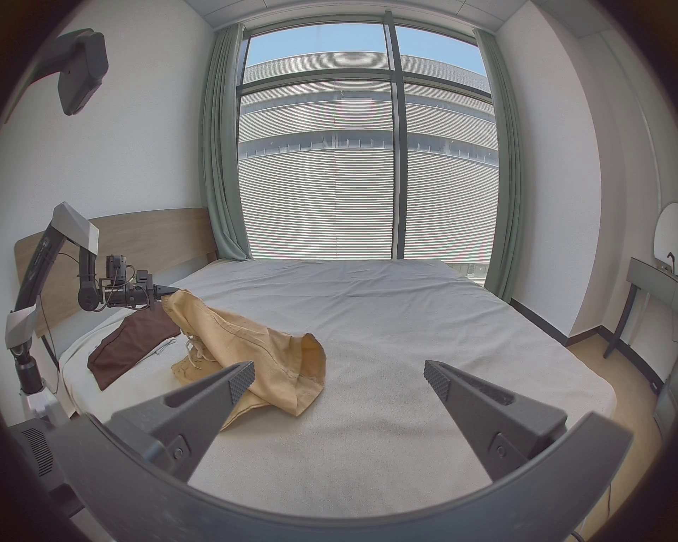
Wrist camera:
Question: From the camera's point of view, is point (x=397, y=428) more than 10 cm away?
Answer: yep

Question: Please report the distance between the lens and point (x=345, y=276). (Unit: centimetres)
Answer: 107.1 cm

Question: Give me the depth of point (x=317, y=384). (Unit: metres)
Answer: 0.365 m

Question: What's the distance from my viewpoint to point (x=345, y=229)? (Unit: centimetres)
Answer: 151.2 cm

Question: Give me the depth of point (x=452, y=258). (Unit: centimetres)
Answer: 144.8 cm

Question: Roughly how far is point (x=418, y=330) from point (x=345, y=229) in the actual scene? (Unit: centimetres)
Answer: 111.8 cm

